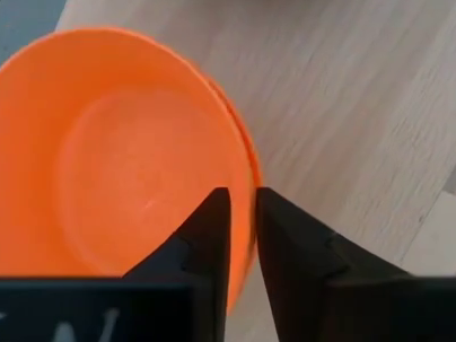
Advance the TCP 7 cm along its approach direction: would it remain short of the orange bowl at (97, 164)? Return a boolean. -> false
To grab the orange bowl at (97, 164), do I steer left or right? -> left
